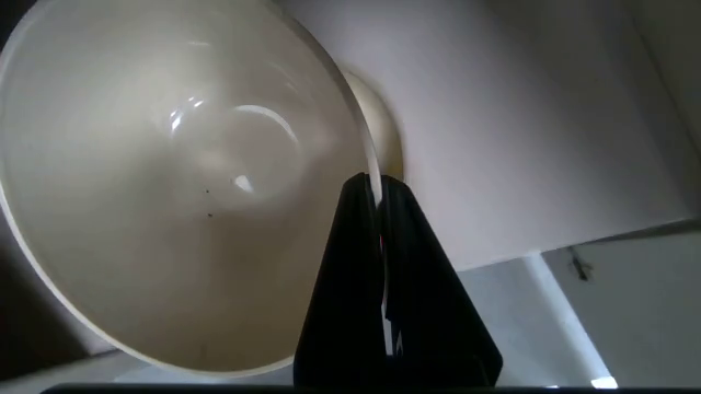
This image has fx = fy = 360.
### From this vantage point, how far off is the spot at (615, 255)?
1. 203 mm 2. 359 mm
2

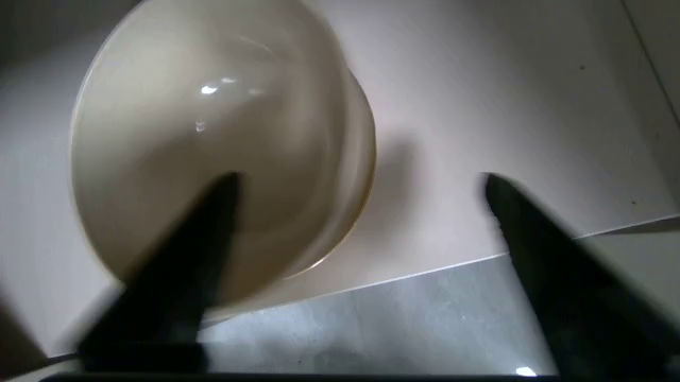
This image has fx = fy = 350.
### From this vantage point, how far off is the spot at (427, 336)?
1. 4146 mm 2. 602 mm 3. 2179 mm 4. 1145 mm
2

